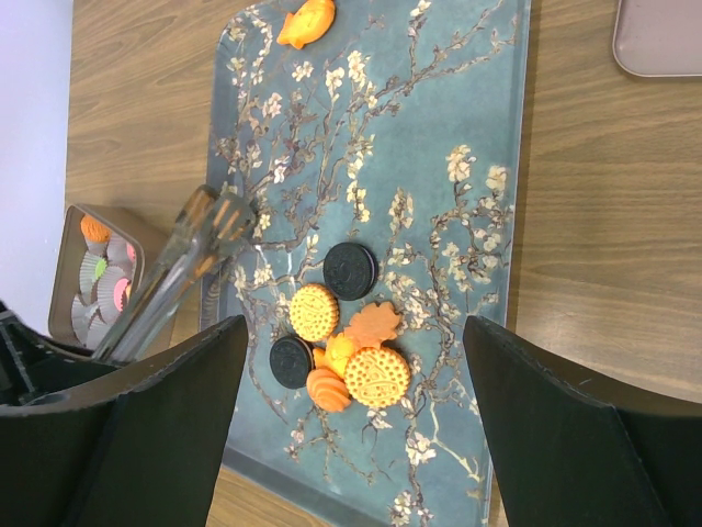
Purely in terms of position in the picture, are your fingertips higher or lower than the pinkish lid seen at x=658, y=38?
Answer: Lower.
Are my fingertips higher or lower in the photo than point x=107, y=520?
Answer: Higher.
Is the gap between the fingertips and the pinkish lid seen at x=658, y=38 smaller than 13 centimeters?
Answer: No.
